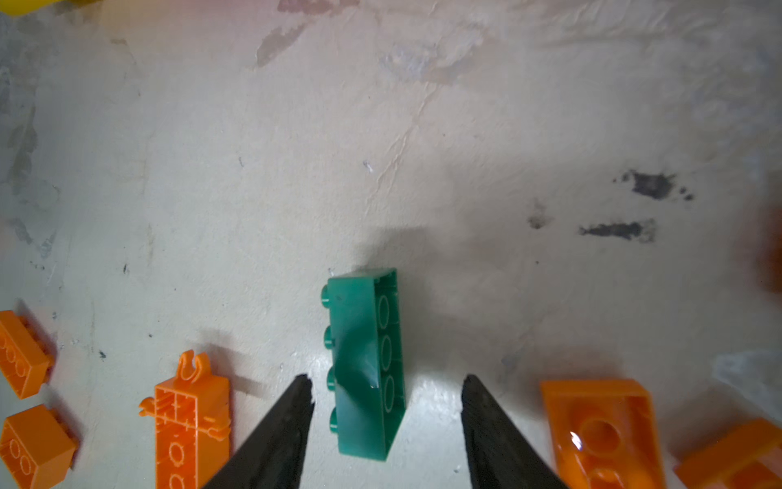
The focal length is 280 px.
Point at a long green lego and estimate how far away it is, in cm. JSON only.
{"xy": [359, 296], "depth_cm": 10.2}
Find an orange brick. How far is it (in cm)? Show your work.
Position in the image: (188, 404)
Edges: (155, 421), (229, 418)
Span in the image = √((229 - 155)² + (421 - 418)²) = 74 px
Real span ≈ 4.2 cm
Depth = focal length · real span / span in the image = 280 · 4.2 / 74 = 15.9 cm
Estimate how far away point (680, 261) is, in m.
0.098
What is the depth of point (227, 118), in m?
0.161
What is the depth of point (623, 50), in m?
0.102
